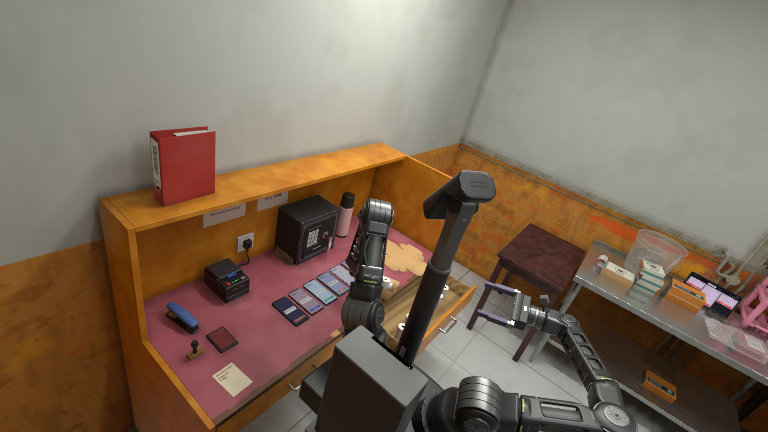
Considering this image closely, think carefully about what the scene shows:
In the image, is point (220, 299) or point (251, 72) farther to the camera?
point (220, 299)

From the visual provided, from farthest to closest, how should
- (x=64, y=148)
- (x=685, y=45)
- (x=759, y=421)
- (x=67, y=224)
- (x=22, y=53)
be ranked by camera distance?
1. (x=759, y=421)
2. (x=685, y=45)
3. (x=67, y=224)
4. (x=64, y=148)
5. (x=22, y=53)

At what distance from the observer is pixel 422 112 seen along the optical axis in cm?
244.6

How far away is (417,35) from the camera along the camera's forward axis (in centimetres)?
201.3

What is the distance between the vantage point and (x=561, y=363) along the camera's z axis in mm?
2715

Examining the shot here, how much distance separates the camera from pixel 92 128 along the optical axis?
1047 millimetres

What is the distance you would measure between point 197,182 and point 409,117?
1.452m

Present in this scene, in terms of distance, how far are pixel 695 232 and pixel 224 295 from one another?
2.792 meters

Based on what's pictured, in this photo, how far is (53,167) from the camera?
101.9 cm

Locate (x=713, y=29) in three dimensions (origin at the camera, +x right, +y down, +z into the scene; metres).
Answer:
(1.852, -1.048, 2.086)

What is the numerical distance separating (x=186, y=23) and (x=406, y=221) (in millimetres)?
1480

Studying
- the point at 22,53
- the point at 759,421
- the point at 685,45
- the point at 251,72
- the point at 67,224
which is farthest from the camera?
the point at 759,421

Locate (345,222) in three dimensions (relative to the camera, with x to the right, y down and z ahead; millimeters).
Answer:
(-212, 36, 2045)

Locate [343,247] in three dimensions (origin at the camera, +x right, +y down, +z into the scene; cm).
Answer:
(-22.1, 17.2, 202.7)

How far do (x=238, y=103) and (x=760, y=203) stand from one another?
286.3 cm

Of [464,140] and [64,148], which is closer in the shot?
[64,148]

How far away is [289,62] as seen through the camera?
1455 millimetres

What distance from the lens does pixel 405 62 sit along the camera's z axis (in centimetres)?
204.3

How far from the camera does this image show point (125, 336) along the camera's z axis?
1389 mm

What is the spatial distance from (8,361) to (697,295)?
10.489 ft

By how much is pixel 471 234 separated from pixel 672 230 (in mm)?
1441

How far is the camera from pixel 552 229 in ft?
9.573
